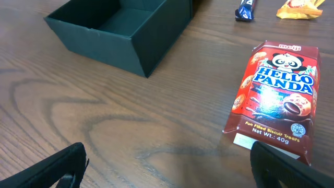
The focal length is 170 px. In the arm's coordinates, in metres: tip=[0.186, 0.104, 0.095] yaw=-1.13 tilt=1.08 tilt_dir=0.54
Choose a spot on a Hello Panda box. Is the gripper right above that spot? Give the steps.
Hello Panda box: pixel (274, 99)
Going straight down, the gripper lands at: (183, 185)
Offset right in the picture ~ 0.100 m
Offset up in the picture ~ 0.070 m
Picture right, in the arm's axes = (cos(yaw), sin(yaw)) = (cos(-1.13), sin(-1.13)) = (0.427, -0.904)
Picture up, in the arm's axes = (-sin(yaw), cos(yaw)) = (0.904, 0.427)
Move = offset right * picture right + offset up * picture up = 0.100 * (0.427, -0.904) + 0.070 * (0.904, 0.427) = (0.106, -0.061) m
New position = tip + move = (0.186, 0.104) + (0.106, -0.061) = (0.292, 0.043) m
Distance to move = sqrt(0.106**2 + (-0.061)**2) = 0.122 m
Lined up (within 0.02 m)? 0.122 >= 0.02, so no
